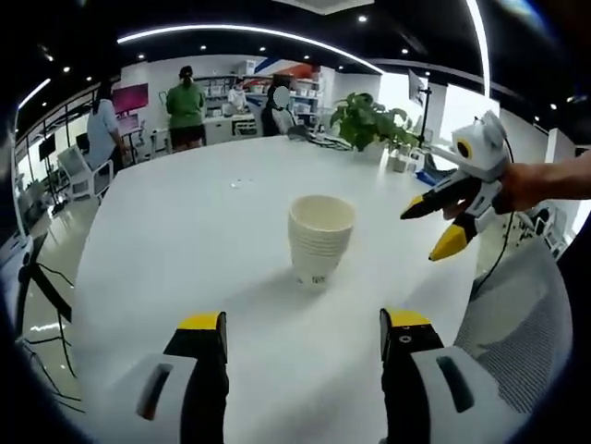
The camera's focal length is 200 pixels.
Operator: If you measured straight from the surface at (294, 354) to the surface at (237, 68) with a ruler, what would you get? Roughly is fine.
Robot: The straight-line distance between the surface at (294, 354) and the surface at (237, 68) is 230 inches.
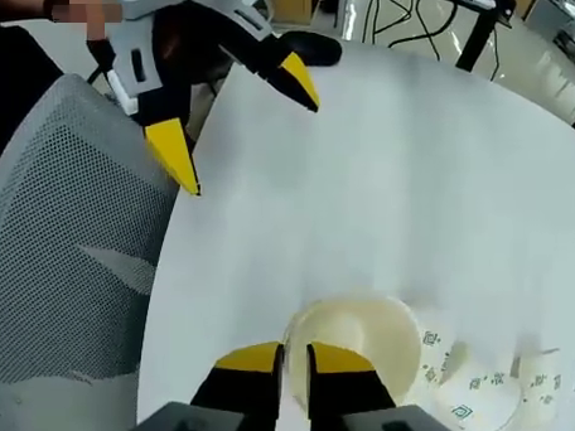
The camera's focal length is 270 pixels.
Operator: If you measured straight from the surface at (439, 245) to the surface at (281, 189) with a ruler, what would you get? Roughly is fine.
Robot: The straight-line distance between the surface at (439, 245) and the surface at (281, 189) is 7 inches.
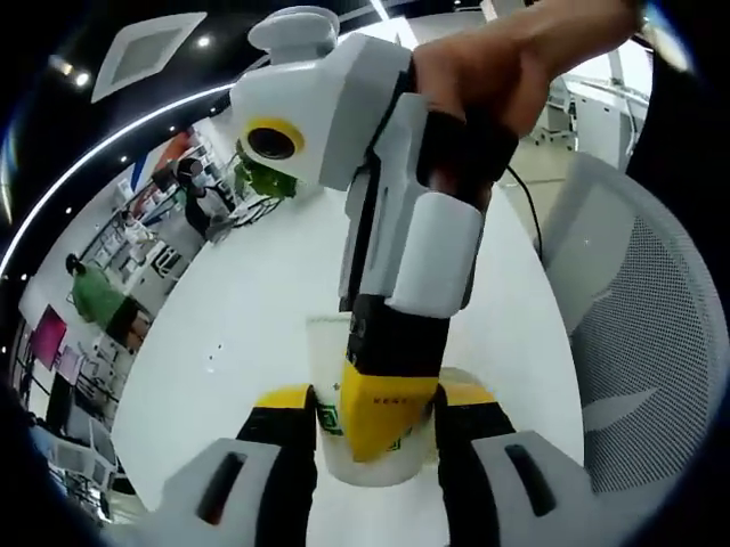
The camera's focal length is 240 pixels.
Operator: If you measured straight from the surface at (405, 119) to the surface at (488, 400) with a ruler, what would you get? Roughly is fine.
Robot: The straight-line distance between the surface at (405, 119) and the surface at (488, 400) is 4 inches.
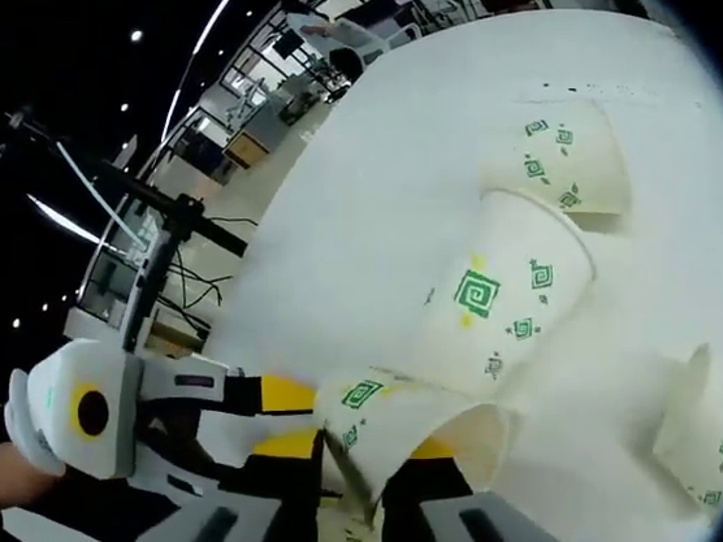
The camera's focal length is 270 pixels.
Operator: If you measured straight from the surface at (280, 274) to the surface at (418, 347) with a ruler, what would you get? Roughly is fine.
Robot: The straight-line distance between the surface at (280, 274) and the surface at (418, 347) is 9 inches.
